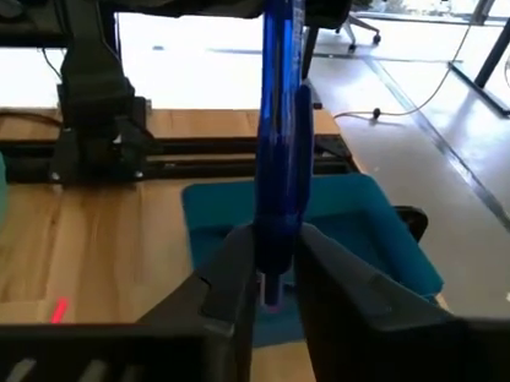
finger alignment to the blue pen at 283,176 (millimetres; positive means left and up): 0, 20
